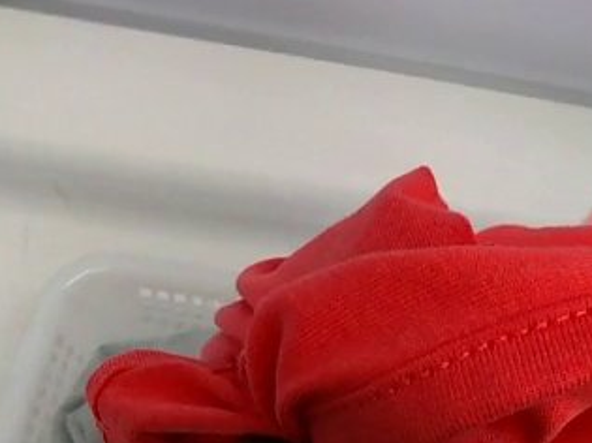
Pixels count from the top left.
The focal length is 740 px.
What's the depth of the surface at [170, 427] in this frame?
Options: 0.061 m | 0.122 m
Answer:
0.122 m
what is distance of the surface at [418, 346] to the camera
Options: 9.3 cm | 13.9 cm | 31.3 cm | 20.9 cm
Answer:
9.3 cm
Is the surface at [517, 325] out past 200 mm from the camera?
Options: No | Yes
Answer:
No
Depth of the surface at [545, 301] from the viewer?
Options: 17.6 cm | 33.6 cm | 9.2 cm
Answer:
9.2 cm
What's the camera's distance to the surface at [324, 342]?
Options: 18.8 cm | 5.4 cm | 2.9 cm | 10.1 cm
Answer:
10.1 cm
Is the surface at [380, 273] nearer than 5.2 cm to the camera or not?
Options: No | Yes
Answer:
No
